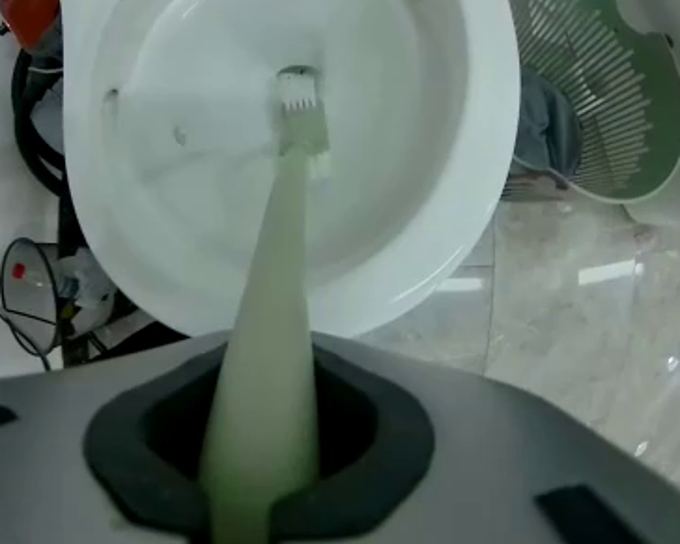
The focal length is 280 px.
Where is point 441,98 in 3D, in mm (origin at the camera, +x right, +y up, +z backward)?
(80, 120, -180)

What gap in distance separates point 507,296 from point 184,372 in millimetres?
638

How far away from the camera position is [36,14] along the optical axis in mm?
151

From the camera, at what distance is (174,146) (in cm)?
24.3

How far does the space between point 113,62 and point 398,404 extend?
0.341 m

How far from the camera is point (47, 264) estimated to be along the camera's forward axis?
32.6 centimetres

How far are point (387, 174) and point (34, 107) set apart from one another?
73.4 cm

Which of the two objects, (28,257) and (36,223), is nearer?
(28,257)

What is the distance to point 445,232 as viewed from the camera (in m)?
0.158

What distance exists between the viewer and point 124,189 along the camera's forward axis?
0.196 m

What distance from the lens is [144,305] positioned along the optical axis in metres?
0.171

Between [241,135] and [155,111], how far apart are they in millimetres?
111

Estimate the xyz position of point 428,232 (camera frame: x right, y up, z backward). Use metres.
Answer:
(0.049, 0.020, -0.158)

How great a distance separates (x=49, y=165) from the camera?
0.408 metres

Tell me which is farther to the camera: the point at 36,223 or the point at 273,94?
the point at 36,223

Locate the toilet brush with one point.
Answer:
(275,251)

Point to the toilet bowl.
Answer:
[471,81]

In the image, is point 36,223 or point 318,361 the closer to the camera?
point 318,361

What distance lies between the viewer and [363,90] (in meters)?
0.267
